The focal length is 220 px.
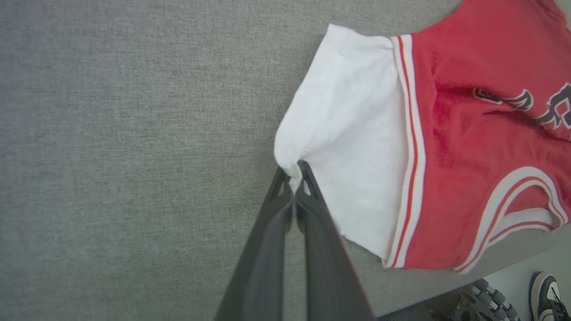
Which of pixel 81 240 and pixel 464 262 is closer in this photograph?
pixel 81 240

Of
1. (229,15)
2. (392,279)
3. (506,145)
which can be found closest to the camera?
(229,15)

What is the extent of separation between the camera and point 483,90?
16.1 cm

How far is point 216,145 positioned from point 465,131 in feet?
0.618

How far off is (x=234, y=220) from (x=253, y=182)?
25mm

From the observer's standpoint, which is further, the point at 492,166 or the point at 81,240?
the point at 492,166

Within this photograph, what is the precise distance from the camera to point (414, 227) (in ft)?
0.488

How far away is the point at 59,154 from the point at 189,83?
0.244 ft

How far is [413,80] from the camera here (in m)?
0.153

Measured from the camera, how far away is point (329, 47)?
14.1 cm

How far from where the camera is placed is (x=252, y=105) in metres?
0.132

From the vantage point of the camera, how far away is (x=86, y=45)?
11.2 centimetres

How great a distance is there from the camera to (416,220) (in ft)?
0.489

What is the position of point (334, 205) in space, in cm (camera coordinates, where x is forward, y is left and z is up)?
(14.1, -3.2, -3.4)

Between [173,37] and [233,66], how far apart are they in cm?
3.7

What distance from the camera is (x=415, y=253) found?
0.154 meters

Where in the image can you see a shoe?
(546, 296)

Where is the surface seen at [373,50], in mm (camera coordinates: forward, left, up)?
(149, -62, 71)
